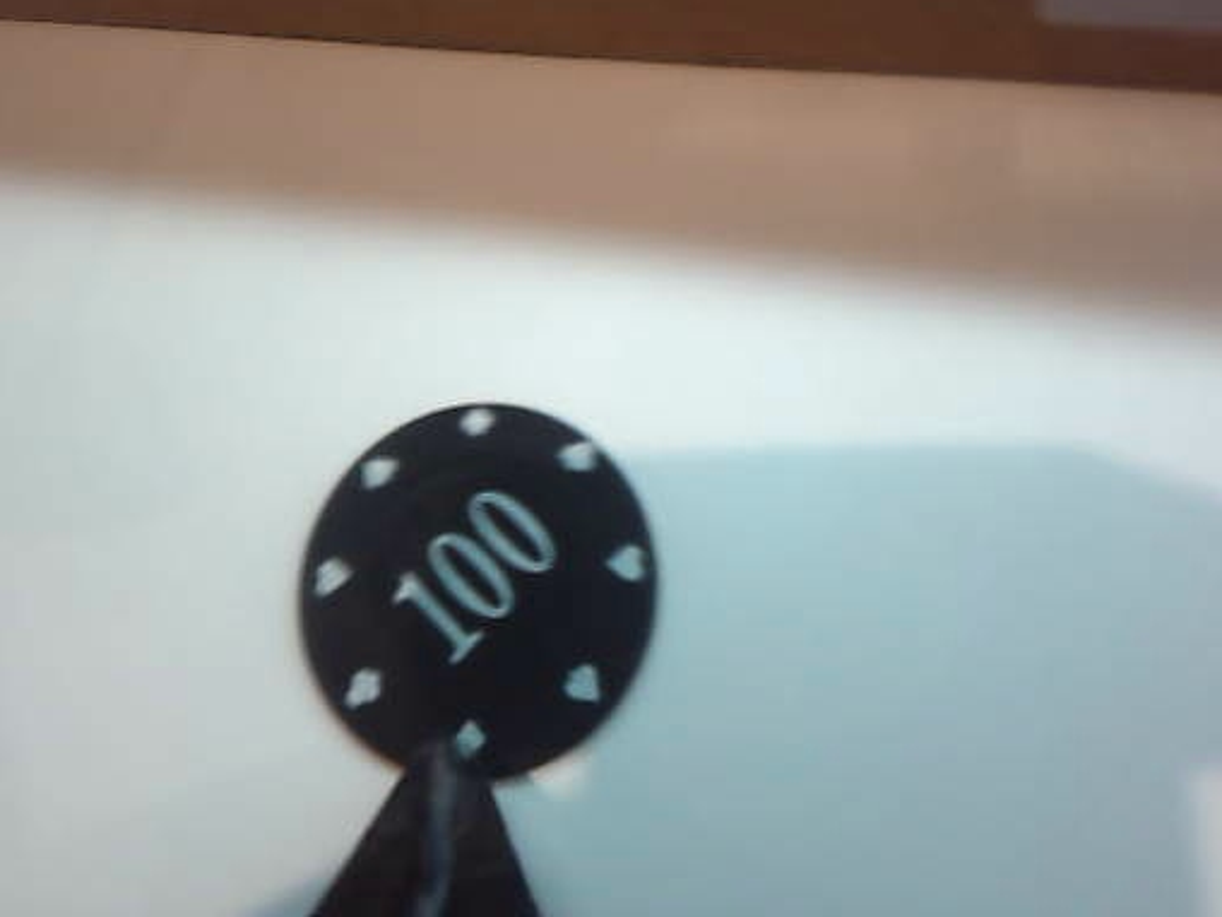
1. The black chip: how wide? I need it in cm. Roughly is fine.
4
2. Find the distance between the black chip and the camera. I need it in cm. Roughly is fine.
11
